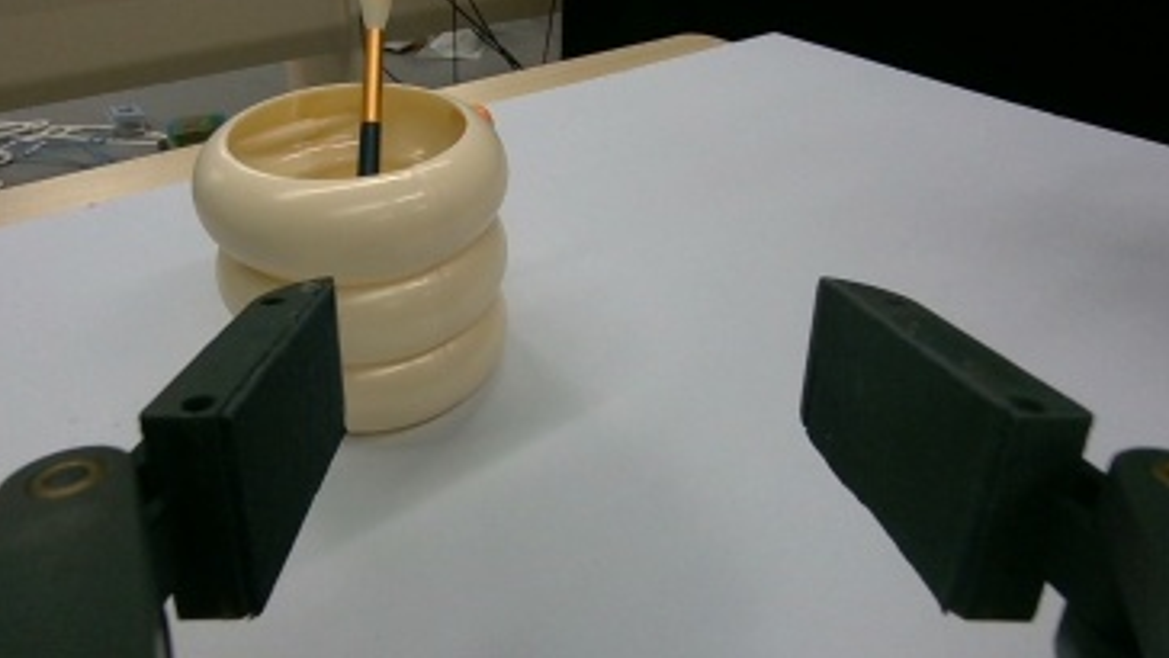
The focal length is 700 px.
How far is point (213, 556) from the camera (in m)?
0.06
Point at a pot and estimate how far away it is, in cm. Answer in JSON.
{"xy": [354, 251], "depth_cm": 20.1}
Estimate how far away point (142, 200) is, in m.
0.39
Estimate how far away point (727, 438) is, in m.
0.25
